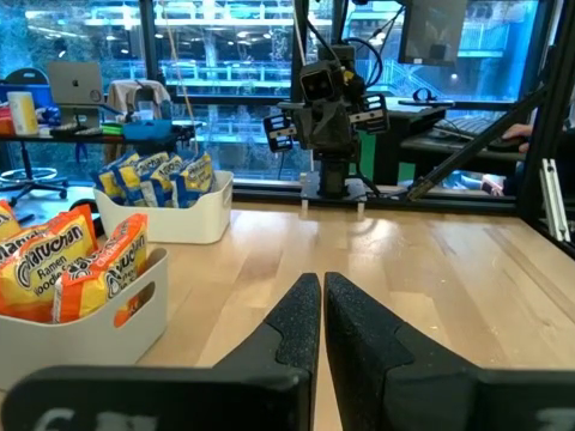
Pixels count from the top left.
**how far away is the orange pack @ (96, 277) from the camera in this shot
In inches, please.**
The orange pack @ (96, 277) is at a depth of 10.8 inches.

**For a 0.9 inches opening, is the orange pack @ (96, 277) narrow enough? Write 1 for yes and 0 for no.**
0

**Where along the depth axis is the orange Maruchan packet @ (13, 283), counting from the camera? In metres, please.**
From the viewpoint of this photo, the orange Maruchan packet @ (13, 283) is 0.273 metres away.

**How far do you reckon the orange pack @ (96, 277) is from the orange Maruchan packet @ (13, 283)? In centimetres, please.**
The segment joining the orange pack @ (96, 277) and the orange Maruchan packet @ (13, 283) has a length of 5.8 centimetres.

